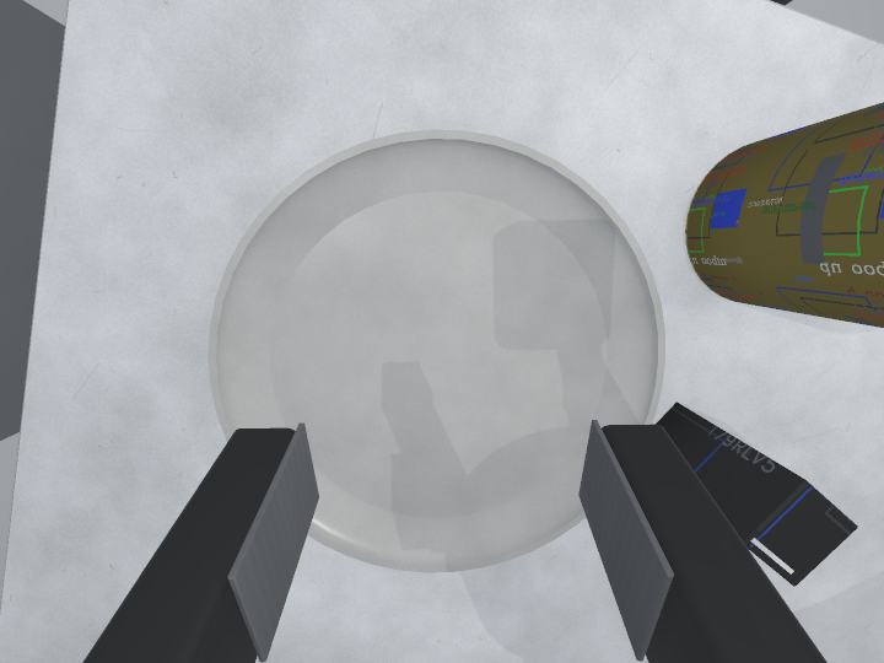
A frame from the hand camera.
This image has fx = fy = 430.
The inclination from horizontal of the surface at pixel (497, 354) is 0 deg.
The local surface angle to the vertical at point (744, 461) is 0 deg.
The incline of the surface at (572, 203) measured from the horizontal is 31 deg.
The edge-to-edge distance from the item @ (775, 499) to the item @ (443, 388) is 0.6 cm.
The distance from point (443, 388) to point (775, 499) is 11.9 cm.
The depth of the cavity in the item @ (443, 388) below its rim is 1.0 cm.
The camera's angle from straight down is 12 deg.
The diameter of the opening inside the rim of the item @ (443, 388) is 17.8 cm.
